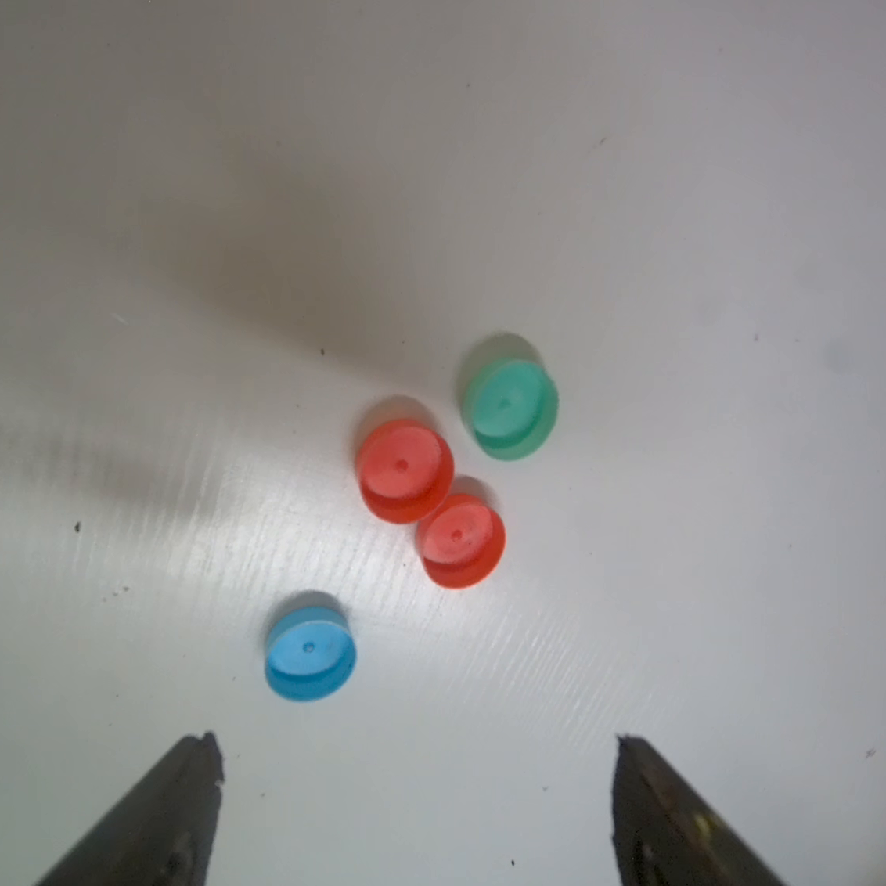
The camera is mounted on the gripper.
Query: If x increases rightward in the image, is the image x of the green cap located at column 510, row 407 minus the image x of the blue cap located at column 310, row 655 negative or positive? Return JSON.
Result: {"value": "positive"}
Query: Would nudging the green cap located at column 510, row 407 rightward in the camera's view give it more room from the blue cap located at column 310, row 655? Return JSON.
Result: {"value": "yes"}
